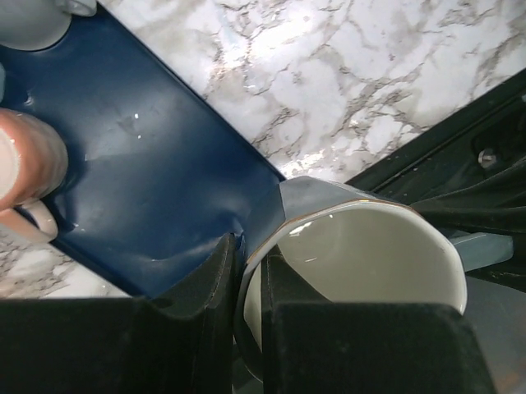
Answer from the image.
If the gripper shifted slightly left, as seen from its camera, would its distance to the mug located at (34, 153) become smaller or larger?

Smaller

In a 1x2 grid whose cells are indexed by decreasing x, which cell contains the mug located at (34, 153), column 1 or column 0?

Column 1

